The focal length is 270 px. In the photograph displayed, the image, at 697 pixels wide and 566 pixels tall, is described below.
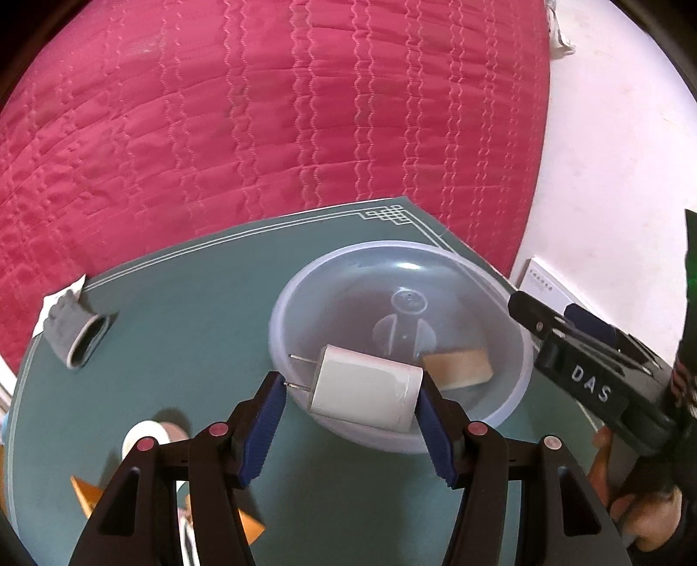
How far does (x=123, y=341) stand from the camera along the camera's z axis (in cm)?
22.7

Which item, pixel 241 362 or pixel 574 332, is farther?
pixel 241 362

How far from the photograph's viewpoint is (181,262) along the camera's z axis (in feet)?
1.096

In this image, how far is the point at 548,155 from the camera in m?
0.522

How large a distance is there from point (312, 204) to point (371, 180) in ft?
0.380

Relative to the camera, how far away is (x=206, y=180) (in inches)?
13.51

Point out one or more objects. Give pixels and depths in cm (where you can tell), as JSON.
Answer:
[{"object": "grey fabric sleeve", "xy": [82, 335]}, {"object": "white plug adapter", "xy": [366, 398], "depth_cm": 9.9}, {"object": "translucent plastic bowl", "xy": [278, 313], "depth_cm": 21.6}, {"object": "wooden block", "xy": [458, 368], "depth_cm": 19.7}, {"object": "white tape roll", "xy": [144, 427], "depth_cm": 14.2}, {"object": "green table", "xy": [183, 348], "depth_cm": 22.7}]

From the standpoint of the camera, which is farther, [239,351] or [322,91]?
[322,91]

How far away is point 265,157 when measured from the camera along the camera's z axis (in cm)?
36.0

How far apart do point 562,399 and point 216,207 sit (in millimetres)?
520

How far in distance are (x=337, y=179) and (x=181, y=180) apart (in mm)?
264

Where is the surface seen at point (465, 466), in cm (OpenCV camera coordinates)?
(3.3, 4.7, 6.3)

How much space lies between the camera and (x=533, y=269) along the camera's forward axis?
731 mm

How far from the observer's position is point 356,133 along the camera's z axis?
1.254 feet

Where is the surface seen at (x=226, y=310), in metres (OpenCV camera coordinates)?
(-0.132, 0.006, 0.266)

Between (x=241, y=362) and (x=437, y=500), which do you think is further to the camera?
(x=241, y=362)

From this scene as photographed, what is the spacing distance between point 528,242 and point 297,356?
851 mm

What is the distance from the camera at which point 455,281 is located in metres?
0.274
